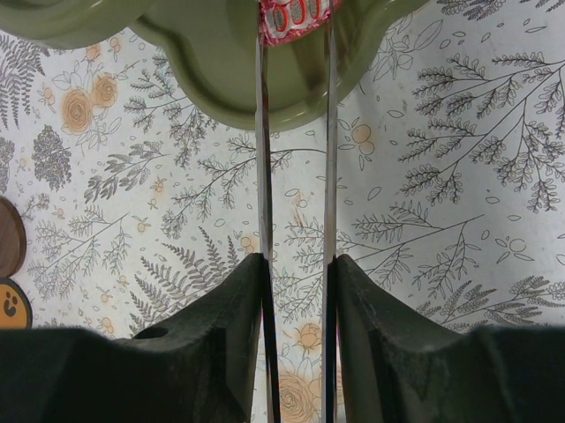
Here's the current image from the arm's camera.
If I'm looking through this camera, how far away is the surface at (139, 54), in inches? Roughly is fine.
approximately 13 in
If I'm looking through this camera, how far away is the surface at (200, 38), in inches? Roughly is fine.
approximately 11 in
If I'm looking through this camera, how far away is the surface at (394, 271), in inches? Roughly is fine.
approximately 10 in
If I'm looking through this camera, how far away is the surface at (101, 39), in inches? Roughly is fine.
approximately 6 in
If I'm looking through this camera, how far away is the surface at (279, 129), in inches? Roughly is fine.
approximately 10 in
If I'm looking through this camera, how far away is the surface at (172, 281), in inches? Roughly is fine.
approximately 13 in
